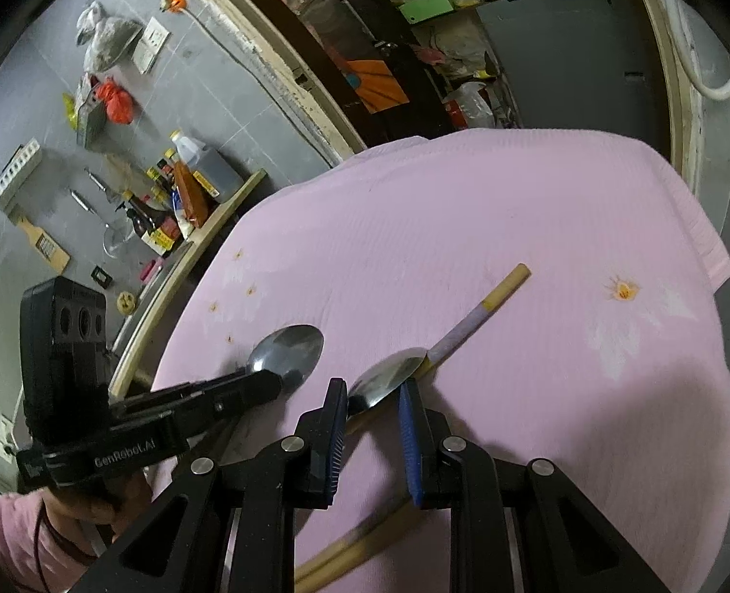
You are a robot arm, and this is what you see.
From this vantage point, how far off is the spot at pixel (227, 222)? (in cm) about 68.2 cm
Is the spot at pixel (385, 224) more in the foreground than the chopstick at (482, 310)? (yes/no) no
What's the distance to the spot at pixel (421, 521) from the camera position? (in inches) about 3.2 in
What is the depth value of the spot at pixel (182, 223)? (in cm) about 74.2 cm
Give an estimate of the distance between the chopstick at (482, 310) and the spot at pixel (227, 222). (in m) about 0.716 m
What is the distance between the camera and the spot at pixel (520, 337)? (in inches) about 4.1 in
